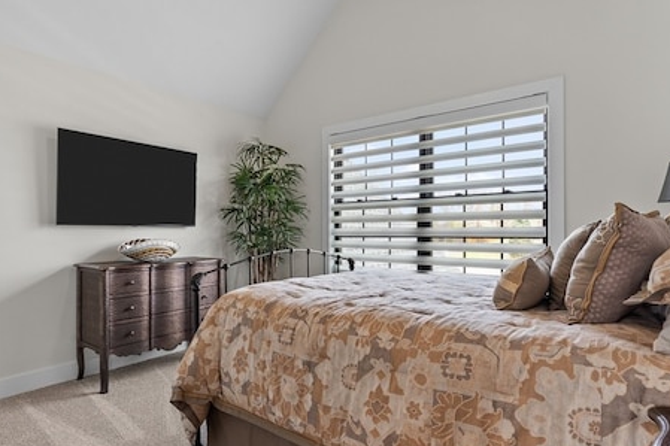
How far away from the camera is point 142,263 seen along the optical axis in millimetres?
3104

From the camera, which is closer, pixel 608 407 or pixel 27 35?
pixel 608 407

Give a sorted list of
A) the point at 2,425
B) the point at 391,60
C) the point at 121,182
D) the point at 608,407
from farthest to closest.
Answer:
the point at 391,60 → the point at 121,182 → the point at 2,425 → the point at 608,407

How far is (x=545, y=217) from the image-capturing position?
11.0ft

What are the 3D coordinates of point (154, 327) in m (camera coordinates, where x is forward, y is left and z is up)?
(3.15, 1.37, -0.79)

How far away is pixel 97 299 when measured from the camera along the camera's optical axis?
9.58 feet

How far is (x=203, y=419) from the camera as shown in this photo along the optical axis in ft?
6.40

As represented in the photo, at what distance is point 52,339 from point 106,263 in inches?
26.5

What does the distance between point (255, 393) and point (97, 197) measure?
2251 mm

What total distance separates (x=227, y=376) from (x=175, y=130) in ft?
8.87

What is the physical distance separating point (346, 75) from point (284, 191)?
1276 millimetres

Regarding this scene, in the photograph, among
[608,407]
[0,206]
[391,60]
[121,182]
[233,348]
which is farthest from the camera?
[391,60]

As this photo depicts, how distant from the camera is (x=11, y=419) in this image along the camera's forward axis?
2351 mm

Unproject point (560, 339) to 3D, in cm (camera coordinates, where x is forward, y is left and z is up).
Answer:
(128, -61, -32)

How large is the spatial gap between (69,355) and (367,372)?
2698mm

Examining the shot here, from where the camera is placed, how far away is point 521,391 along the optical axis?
1.24 meters

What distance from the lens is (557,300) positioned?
174 cm

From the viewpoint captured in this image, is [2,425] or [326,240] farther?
[326,240]

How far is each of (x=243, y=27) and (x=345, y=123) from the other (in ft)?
4.15

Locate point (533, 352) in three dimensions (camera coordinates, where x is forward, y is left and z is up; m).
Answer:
(1.27, -0.53, -0.36)

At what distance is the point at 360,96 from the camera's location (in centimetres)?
419

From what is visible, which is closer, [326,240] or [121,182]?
[121,182]

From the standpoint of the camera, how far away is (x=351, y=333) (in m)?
1.57
